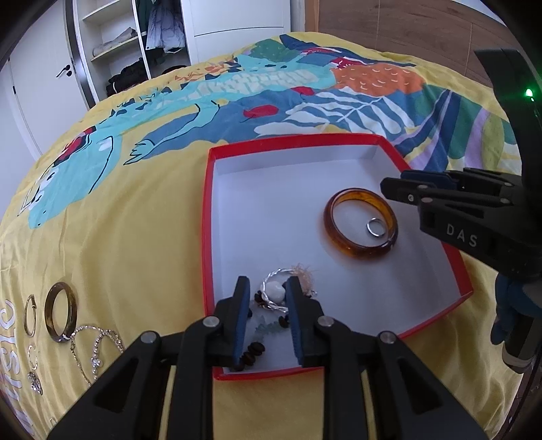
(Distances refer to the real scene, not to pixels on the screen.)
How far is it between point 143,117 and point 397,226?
0.54 metres

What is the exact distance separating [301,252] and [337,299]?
49 millimetres

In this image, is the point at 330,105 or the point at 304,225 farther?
the point at 330,105

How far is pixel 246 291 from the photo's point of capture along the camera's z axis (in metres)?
0.10

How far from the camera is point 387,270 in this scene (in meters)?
0.16

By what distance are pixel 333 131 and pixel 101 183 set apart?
0.36 meters

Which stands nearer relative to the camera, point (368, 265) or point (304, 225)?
point (368, 265)

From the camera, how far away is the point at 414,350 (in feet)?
0.37

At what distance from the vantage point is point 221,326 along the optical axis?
75mm

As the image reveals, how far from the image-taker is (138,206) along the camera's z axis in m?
0.21

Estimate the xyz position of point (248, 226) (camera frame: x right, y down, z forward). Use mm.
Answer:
(-18, -1, 190)

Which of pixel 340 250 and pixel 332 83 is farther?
pixel 332 83

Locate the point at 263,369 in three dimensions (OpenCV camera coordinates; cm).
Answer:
(-0.4, 9.8, 12.1)

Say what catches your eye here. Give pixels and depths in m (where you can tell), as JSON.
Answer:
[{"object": "amber bangle", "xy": [360, 227]}, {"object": "brown bangle", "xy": [61, 311]}, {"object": "sparkly chain", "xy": [97, 349]}, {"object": "small silver ring", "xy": [376, 227]}, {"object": "red box", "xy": [305, 139], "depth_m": 0.209}, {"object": "thin gold hoop", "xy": [29, 315]}]

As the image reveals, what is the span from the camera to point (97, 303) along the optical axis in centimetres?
14.5

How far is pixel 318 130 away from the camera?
25.7 cm

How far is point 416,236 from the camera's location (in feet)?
0.56

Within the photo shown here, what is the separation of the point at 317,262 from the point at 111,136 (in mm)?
518
